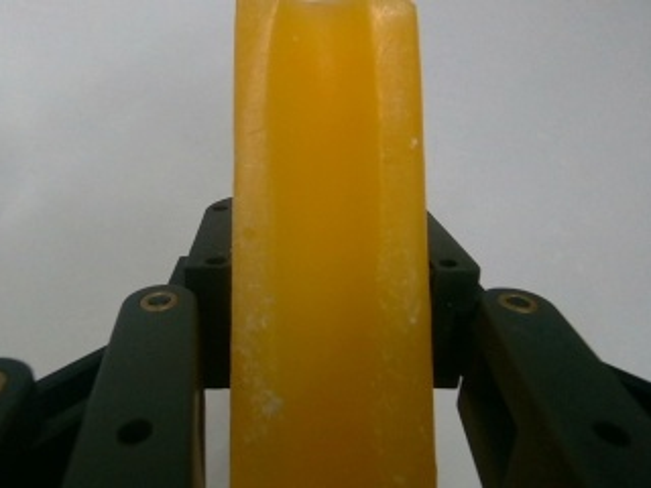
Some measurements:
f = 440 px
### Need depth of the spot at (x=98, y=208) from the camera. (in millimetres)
185 mm

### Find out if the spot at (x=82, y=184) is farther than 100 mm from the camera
yes

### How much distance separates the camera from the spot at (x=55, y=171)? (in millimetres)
186 mm

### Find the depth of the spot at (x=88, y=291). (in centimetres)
17.4 cm

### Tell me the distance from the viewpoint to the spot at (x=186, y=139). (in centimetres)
20.2 cm

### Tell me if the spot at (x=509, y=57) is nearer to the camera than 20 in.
yes

